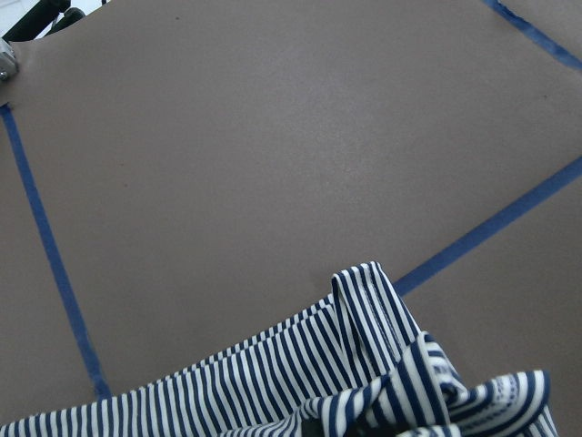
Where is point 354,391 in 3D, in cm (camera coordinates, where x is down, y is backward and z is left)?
(6.9, -16.6, -2.5)

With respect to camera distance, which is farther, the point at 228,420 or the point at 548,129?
the point at 548,129

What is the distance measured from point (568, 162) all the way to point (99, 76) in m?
0.392

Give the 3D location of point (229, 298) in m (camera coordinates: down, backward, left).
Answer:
(0.055, -0.284, 0.042)

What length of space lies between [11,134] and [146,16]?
6.67 inches

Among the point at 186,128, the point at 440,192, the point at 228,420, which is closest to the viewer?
the point at 228,420

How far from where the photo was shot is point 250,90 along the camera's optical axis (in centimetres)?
35.0

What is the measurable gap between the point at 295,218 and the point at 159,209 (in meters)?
0.107

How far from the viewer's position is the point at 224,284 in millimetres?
289

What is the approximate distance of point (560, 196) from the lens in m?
0.265

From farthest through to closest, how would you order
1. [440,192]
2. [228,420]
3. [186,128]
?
[186,128] > [440,192] > [228,420]

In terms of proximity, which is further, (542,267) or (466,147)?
(466,147)

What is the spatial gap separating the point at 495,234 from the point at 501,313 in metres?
0.049

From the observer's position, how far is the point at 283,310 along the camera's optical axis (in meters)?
0.273

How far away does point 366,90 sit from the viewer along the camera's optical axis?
326mm

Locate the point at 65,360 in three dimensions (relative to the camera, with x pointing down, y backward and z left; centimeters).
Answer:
(10.0, -29.1, 15.7)

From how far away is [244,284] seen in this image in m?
0.286

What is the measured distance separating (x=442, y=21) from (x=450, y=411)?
0.298 metres

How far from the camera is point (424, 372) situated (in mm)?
155

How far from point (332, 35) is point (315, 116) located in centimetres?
8.2

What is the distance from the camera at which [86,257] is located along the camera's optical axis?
32.0 centimetres

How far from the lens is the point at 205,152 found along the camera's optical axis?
33.5 centimetres

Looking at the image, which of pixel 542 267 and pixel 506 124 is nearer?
pixel 542 267
